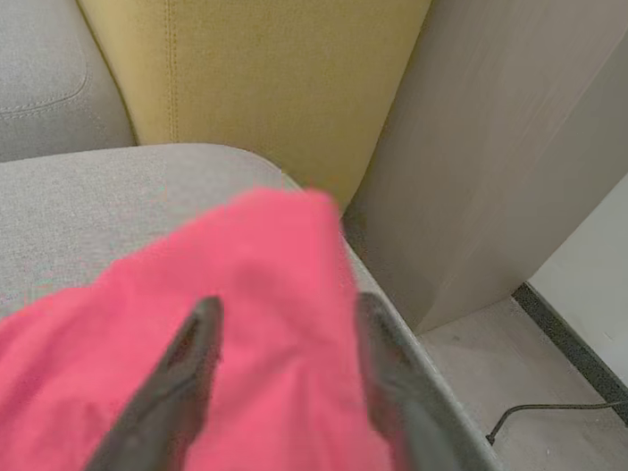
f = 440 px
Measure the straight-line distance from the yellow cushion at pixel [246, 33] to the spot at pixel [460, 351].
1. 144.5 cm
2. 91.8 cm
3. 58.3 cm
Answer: 3. 58.3 cm
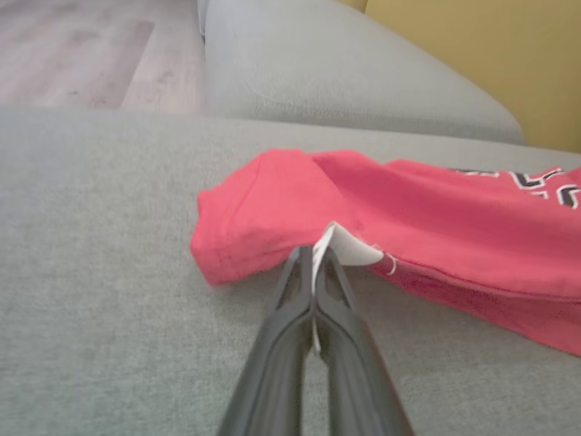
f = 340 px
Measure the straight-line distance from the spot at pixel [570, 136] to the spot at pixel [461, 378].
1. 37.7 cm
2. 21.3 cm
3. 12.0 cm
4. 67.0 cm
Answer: 4. 67.0 cm
